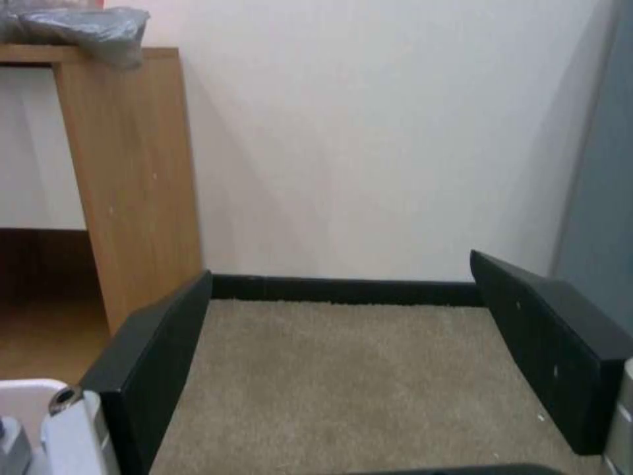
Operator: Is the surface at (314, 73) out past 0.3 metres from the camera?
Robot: yes
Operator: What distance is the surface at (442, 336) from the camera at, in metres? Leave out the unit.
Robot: 0.753
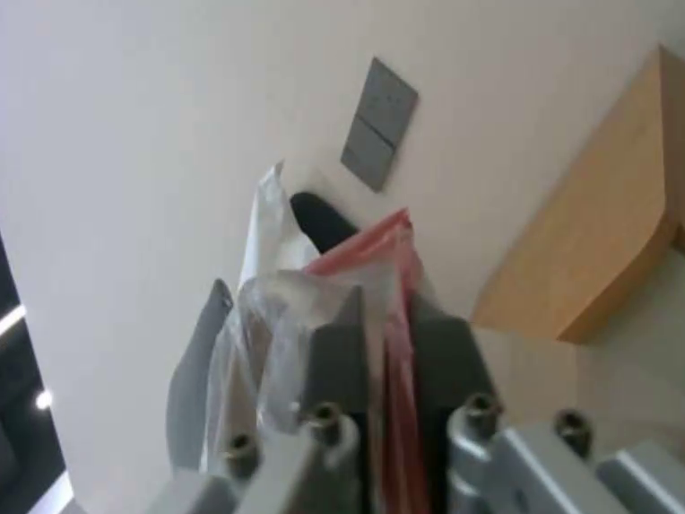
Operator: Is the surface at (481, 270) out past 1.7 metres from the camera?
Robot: no
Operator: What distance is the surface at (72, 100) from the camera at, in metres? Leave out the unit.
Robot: 1.209
